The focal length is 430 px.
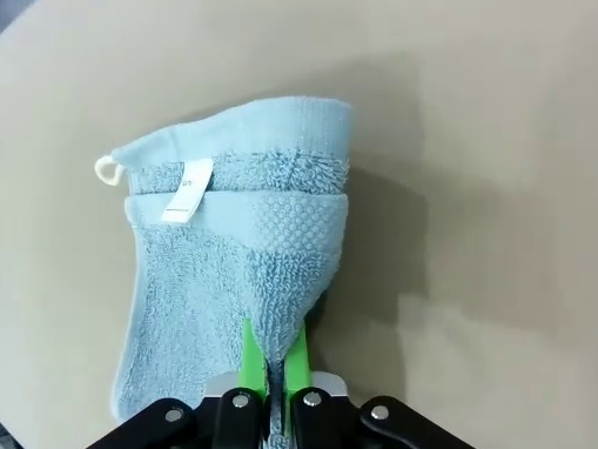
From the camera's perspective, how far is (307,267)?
0.457 ft

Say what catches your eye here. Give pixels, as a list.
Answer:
- towel (240, 252)
- small white label (187, 191)

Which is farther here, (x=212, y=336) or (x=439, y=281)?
(x=212, y=336)

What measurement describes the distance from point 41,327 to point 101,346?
0.127 metres

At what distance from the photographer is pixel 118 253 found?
277 millimetres

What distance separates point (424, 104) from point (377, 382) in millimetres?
122

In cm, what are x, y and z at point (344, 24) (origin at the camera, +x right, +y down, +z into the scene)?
(2.1, -8.8, 17.3)

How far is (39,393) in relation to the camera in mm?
407

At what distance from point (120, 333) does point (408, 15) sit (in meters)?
0.274

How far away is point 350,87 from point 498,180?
73 mm

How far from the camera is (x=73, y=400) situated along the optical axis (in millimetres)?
354

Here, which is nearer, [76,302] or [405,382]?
[405,382]

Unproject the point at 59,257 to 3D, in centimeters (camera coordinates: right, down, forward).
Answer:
(-20.8, 2.9, 32.9)

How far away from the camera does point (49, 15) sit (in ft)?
1.056

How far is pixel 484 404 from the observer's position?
0.156m

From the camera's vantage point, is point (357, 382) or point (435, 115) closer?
point (435, 115)

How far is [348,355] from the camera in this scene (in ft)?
0.621

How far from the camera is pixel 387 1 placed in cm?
16.1
